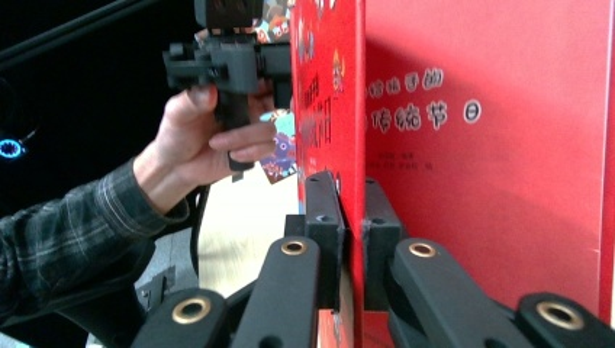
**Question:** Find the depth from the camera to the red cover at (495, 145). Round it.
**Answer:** 18cm from the camera.

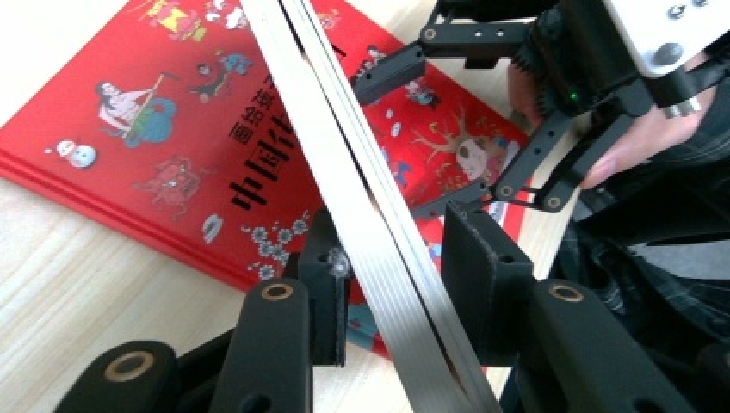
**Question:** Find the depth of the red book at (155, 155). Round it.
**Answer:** 16cm from the camera.

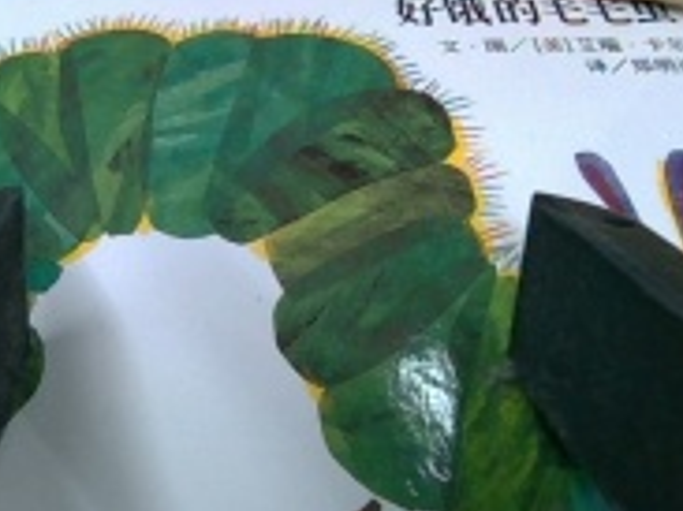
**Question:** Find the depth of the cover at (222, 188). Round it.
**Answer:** 12cm from the camera.

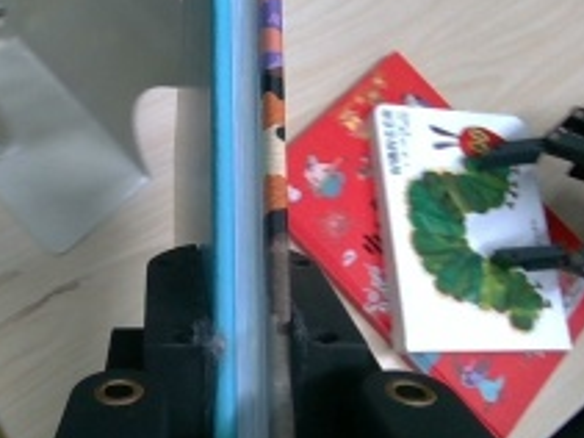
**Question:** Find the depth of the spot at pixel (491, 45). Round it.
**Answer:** 55cm from the camera.

